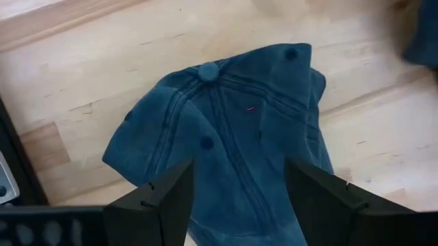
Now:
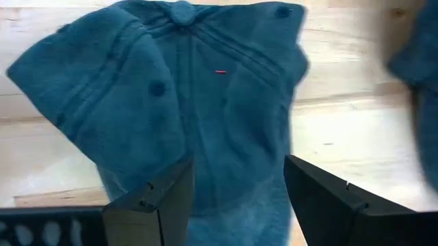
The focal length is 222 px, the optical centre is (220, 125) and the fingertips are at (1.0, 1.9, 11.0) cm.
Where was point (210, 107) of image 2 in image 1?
[249, 141]
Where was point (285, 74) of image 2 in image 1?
[306, 107]
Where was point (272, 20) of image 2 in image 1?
[284, 62]
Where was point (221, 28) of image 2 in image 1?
[242, 73]
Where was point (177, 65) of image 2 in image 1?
[214, 114]
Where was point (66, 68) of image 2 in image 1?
[137, 144]
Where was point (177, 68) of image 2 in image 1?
[214, 116]
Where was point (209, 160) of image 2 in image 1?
[260, 188]
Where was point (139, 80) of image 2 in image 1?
[191, 137]
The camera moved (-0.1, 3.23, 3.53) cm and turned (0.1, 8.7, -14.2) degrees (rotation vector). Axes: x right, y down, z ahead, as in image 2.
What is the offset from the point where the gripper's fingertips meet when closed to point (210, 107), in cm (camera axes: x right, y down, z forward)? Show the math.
In image 1: (249, 141)
Lens distortion: small
Without the rotation = (249, 141) rotated by (-0.1, -8.7, 14.2) degrees = (211, 144)
Shift in y = 144 - 107 = 37 px
Pixels from centre = 144 - 125 = 19 px
Depth = (focal length * move down - pixels from centre * move ahead) / shift = (222 * 3.23 - 19 * 3.53) / 37 = (717.06 - 67.07) / 37 = 649.99 / 37 = 17.6 cm
Right of the camera = (x - centre x) * depth / focal length = (210 - 220) * 17.6 / 222 = -0.8 cm
Down from the camera = (y - centre y) * depth / focal length = (107 - 125) * 17.6 / 222 = -1.4 cm
Offset = (right, down, depth) - fingertips = (-0.8, -1.4, 17.6) - (1.0, 1.9, 11.0) = (-1.8, -3.3, 6.6) cm
Is that point where the fingertips would close? no
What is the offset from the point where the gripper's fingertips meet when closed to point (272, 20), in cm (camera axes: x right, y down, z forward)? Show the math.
In image 1: (284, 62)
Lens distortion: small
Without the rotation = (284, 62) rotated by (-0.1, -8.7, 14.2) degrees = (262, 78)
Shift in y = 78 - 20 = 58 px
Pixels from centre = 78 - 125 = -47 px
Depth = (focal length * move down - pixels from centre * move ahead) / shift = (222 * 3.23 - (-47) * 3.53) / 58 = (717.06 - (-165.91)) / 58 = 882.97 / 58 = 15.2 cm
Right of the camera = (x - centre x) * depth / focal length = (272 - 220) * 15.2 / 222 = 3.6 cm
Down from the camera = (y - centre y) * depth / focal length = (20 - 125) * 15.2 / 222 = -7.2 cm
Offset = (right, down, depth) - fingertips = (3.6, -7.2, 15.2) - (1.0, 1.9, 11.0) = (2.6, -9.1, 4.2) cm
Is that point where the fingertips would close? no
